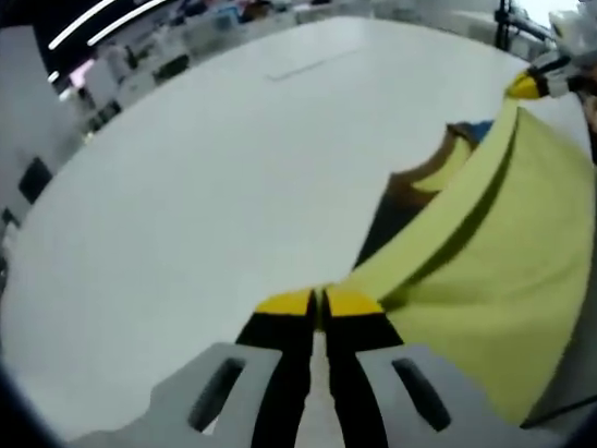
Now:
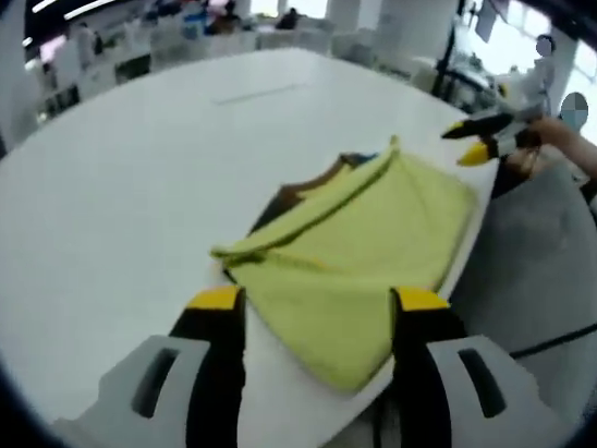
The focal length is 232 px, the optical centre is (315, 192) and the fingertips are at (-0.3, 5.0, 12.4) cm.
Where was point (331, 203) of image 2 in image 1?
[476, 195]
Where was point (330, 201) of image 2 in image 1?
[473, 192]
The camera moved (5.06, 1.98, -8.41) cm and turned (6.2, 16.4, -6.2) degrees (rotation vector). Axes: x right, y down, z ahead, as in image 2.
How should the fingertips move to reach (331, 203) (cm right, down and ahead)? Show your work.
Same point in image 1: (476, 195)
Lens distortion: too large to triangulate
Depth ≈ 28.4 cm
Right of the camera = (x − centre x) × depth / focal length = (331 − 315) × 28.4 / 232 = 2.0 cm
Down from the camera = (y − centre y) × depth / focal length = (203 − 192) × 28.4 / 232 = 1.3 cm
From the fingertips = (right, down, depth) − fingertips = (2.0, 1.3, 28.4) − (-0.3, 5.0, 12.4) = (2.3, -3.7, 16.0) cm
Between the fingers? no
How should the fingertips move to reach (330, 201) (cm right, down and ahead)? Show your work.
Same point in image 1: (473, 192)
Lens distortion: too large to triangulate
Depth ≈ 28.8 cm
Right of the camera = (x − centre x) × depth / focal length = (330 − 315) × 28.8 / 232 = 1.9 cm
Down from the camera = (y − centre y) × depth / focal length = (201 − 192) × 28.8 / 232 = 1.1 cm
From the fingertips = (right, down, depth) − fingertips = (1.9, 1.1, 28.8) − (-0.3, 5.0, 12.4) = (2.2, -3.9, 16.4) cm
Between the fingers? no
